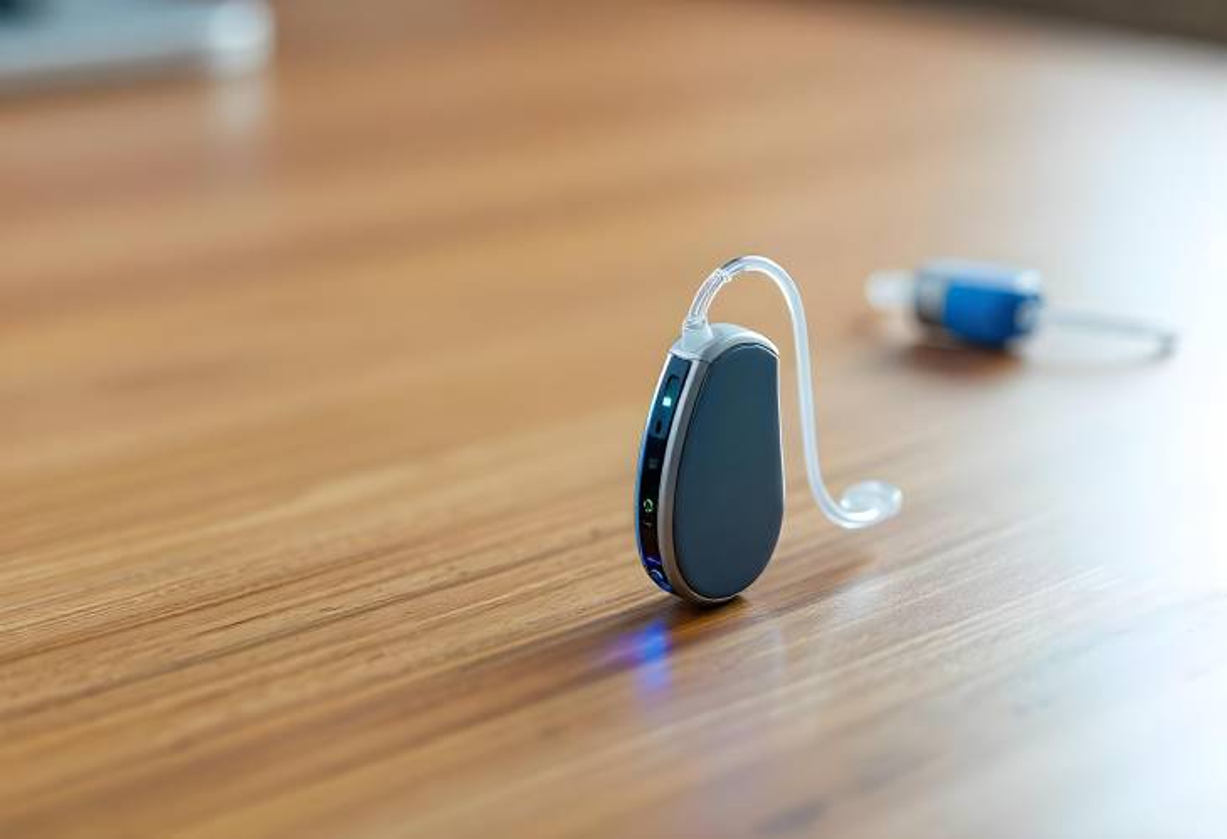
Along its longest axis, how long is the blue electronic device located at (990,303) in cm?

about 4.3cm

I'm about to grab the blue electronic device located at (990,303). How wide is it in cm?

about 1.1cm

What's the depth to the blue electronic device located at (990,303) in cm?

about 38.2cm

